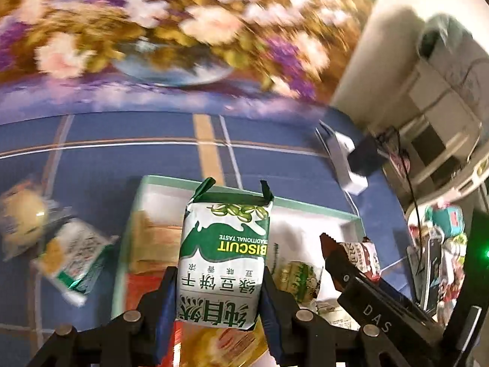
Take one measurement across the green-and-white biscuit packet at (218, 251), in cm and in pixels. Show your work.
True size ≈ 3.9 cm
Endpoints: (180, 247), (266, 257)
Apparent size = √((266 − 180)² + (257 − 247)²) = 87 px
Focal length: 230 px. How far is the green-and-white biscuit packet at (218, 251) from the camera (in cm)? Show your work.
Distance = focal length × true size ÷ apparent size = 230 × 3.9 ÷ 87 = 10.3 cm
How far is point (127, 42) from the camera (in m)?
0.218
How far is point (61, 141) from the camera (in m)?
0.252
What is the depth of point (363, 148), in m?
0.303
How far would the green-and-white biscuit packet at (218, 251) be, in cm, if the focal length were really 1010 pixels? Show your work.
Distance = focal length × true size ÷ apparent size = 1010 × 3.9 ÷ 87 = 45.3 cm
